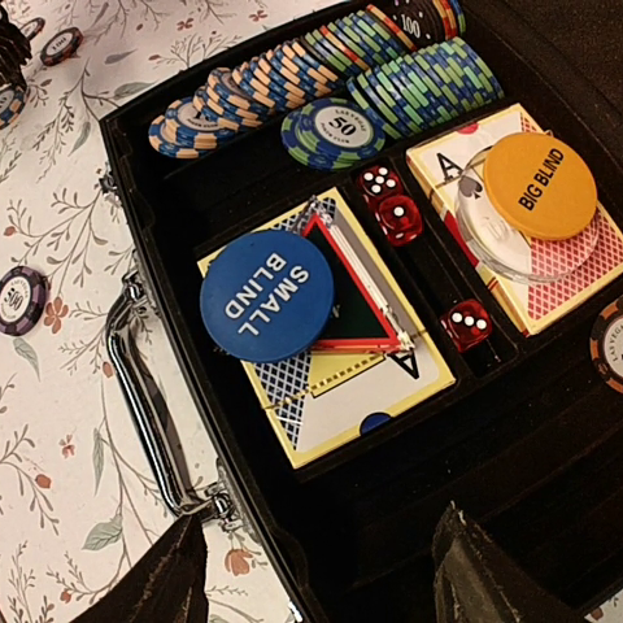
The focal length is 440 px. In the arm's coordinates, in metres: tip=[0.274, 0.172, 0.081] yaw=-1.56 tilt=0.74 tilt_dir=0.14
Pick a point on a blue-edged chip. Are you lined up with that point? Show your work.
Blue-edged chip: at (268, 291)
Where the gripper would land if lowered straight down: (342, 498)
Gap right in the image: about -0.021 m
Gap up in the image: about 0.073 m
Image right, in the arm's axes = (cos(yaw), sin(yaw)) = (cos(-1.56), sin(-1.56)) = (0.011, -1.000)
Image up, in the arm's axes = (-sin(yaw), cos(yaw)) = (1.000, 0.011)
Move = gap right * image right + gap up * image up = -0.021 * (0.011, -1.000) + 0.073 * (1.000, 0.011) = (0.073, 0.022) m
Goal = tip + move = (0.274, 0.172) + (0.073, 0.022) = (0.347, 0.194) m
Length of the move = sqrt(0.073^2 + 0.022^2) = 0.076 m
Lined up (within 0.02 m)? 0.076 >= 0.02, so no
